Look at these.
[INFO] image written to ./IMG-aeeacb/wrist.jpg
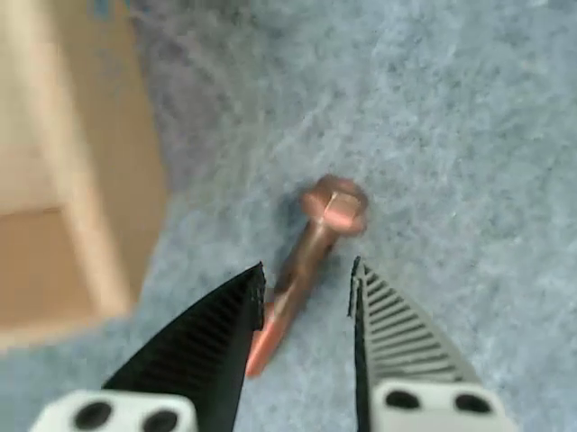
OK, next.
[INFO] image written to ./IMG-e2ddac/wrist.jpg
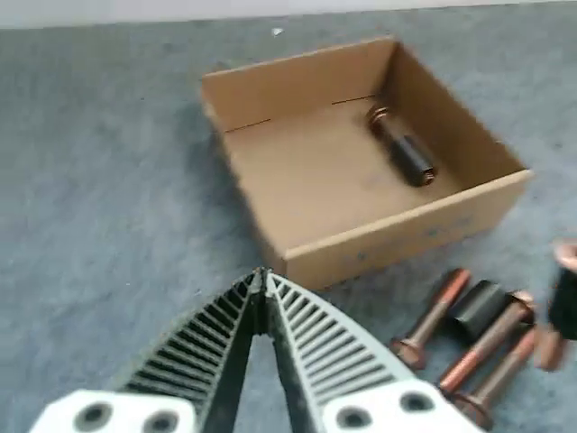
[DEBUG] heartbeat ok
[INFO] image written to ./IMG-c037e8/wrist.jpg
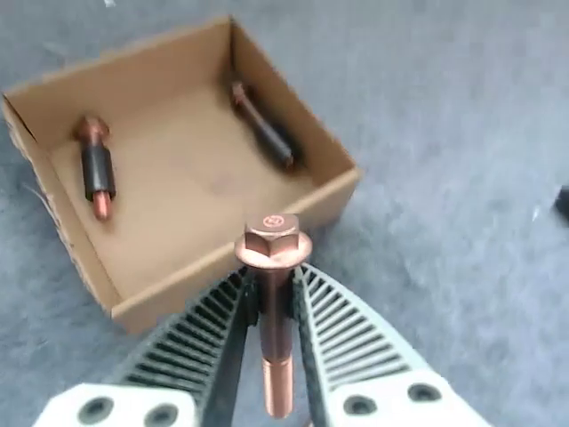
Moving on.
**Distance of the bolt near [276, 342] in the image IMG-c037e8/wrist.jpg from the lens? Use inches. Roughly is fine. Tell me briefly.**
5 in or so.

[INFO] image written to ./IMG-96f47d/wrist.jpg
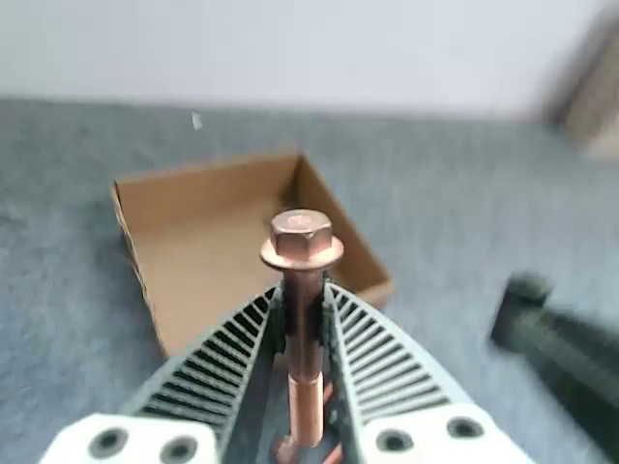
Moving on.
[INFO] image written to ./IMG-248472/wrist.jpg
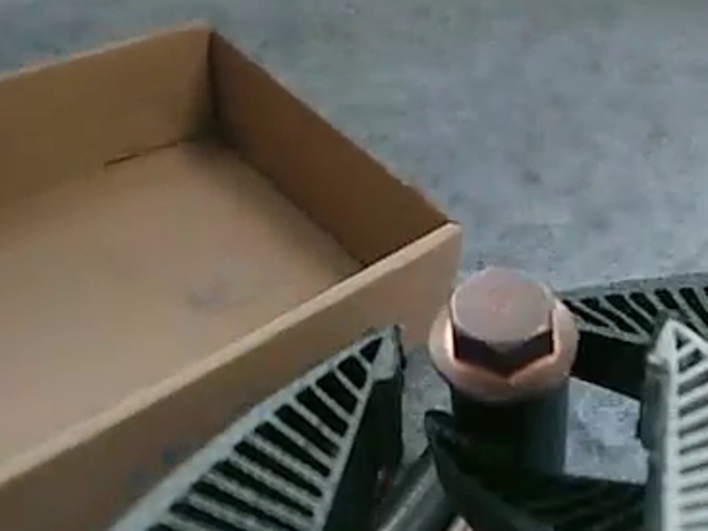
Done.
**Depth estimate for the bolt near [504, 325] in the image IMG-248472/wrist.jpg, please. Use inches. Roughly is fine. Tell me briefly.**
Maybe 4 in.

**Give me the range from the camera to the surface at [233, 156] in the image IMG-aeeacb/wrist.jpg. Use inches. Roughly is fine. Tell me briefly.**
About 5 in.

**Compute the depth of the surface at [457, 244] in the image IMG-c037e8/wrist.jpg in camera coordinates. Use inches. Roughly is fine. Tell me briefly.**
Roughly 11 in from the viewpoint.

